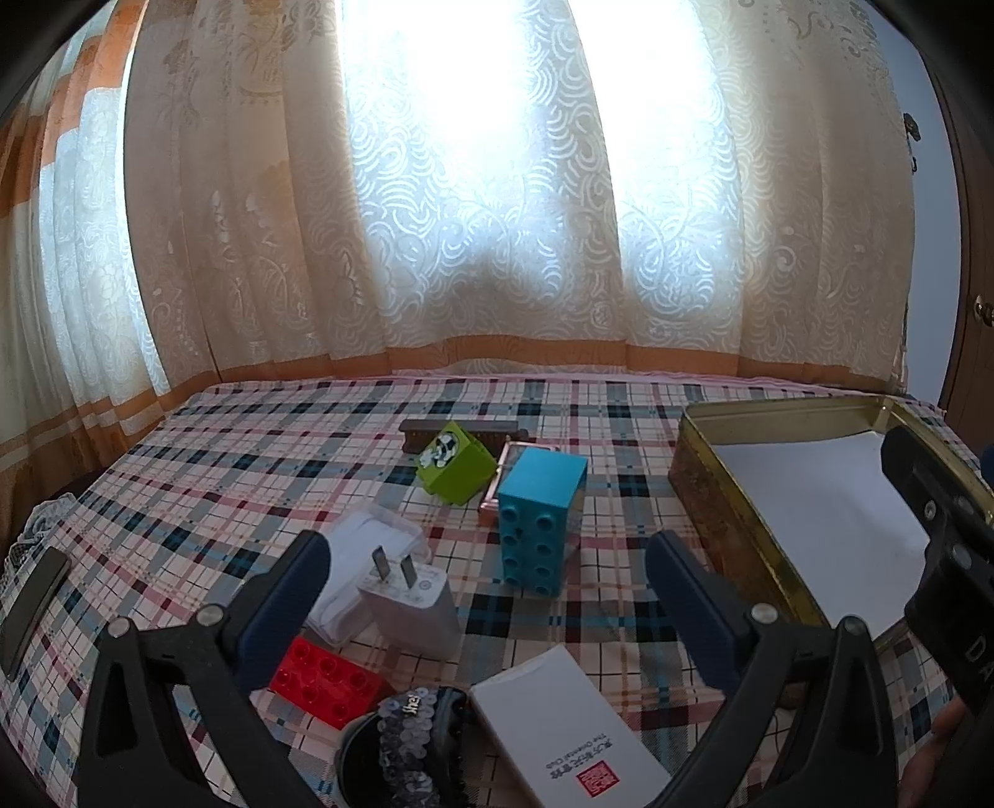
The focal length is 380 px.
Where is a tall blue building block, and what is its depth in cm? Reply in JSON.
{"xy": [540, 498], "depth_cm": 15.4}
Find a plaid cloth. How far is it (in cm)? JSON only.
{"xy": [198, 509], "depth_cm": 24.7}
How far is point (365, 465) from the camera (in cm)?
29.3
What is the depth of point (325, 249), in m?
0.367
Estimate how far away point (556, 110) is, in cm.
25.9
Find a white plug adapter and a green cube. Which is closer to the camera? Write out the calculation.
White plug adapter: at (409, 596), depth ≈ 13.3 cm
Green cube: at (457, 464), depth ≈ 23.0 cm
Depths: 13.3 < 23.0
Answer: white plug adapter
